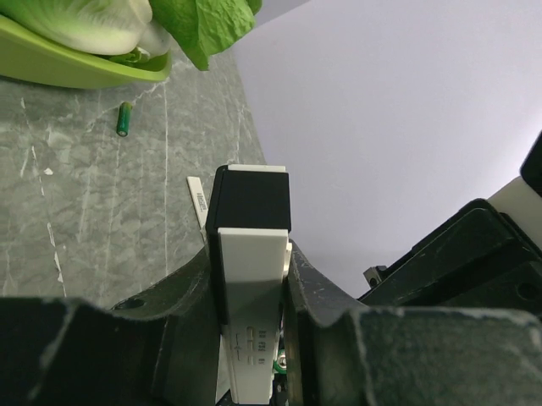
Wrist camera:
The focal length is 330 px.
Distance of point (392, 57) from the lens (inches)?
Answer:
~30.2 in
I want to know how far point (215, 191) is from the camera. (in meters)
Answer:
~0.096 m
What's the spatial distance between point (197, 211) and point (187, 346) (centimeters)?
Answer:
~38.1 cm
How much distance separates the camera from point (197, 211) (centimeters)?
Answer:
~44.5 cm
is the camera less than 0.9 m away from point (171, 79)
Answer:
yes
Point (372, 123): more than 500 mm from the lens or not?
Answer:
yes
